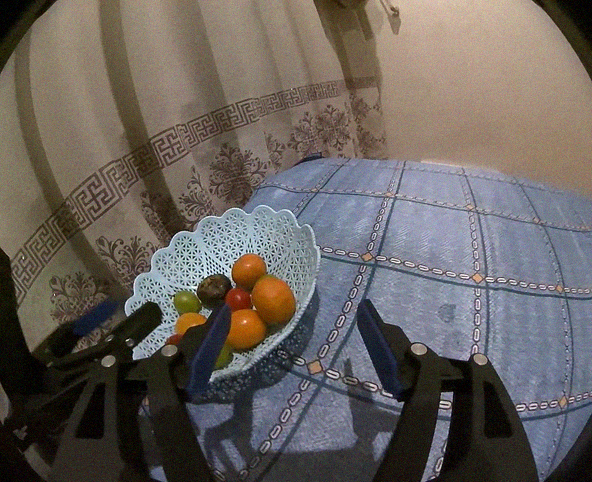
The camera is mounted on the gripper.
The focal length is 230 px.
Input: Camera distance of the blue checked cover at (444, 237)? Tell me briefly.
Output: The camera is 22.9 cm from the blue checked cover at (444, 237).
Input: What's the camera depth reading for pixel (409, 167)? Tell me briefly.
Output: 38.9 cm from the camera.
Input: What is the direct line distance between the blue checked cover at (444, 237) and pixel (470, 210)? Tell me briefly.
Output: About 8.2 cm.
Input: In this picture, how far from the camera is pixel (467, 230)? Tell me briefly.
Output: Maybe 22.4 cm.
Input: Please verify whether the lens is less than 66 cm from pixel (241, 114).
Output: Yes.
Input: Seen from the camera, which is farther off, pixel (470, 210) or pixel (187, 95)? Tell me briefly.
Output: I think pixel (187, 95).
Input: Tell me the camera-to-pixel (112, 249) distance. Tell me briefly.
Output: That's 22.1 cm.
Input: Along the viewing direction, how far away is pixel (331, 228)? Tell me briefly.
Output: Looks like 29.2 cm.
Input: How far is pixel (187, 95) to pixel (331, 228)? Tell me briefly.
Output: roughly 34.5 cm
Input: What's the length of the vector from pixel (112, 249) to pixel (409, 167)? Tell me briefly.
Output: They're about 51.2 cm apart.
